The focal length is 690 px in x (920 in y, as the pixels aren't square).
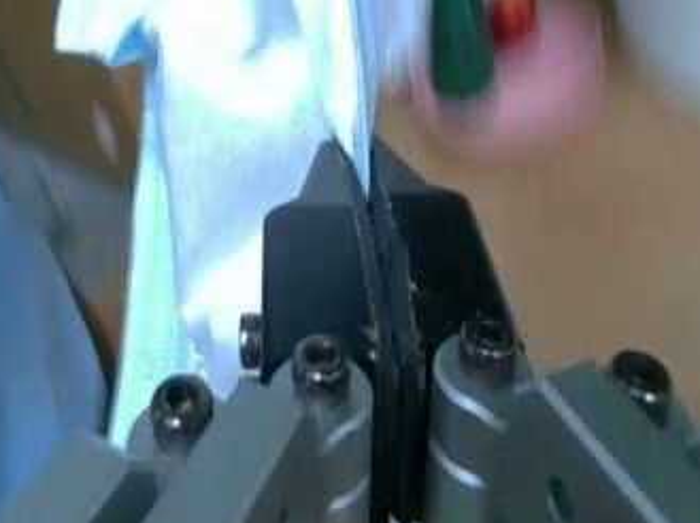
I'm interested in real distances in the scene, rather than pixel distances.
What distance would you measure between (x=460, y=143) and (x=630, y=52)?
194 millimetres

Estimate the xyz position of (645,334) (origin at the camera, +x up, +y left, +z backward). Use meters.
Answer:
(-0.043, -0.239, -0.594)

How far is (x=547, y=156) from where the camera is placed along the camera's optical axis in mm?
751

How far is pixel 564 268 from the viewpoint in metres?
0.66

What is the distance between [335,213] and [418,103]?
0.75 metres

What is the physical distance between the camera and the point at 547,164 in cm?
74.3

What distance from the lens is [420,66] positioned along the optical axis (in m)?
0.85

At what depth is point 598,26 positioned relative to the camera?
0.85 meters

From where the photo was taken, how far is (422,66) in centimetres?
85.0

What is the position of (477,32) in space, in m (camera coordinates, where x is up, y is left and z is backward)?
(0.184, -0.135, -0.745)

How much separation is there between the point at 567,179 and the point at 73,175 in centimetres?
66.1

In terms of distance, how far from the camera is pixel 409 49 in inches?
33.19

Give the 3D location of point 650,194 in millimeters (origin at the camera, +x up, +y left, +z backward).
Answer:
(49, -283, -685)

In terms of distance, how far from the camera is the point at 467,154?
0.78 m

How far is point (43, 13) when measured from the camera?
0.77 m
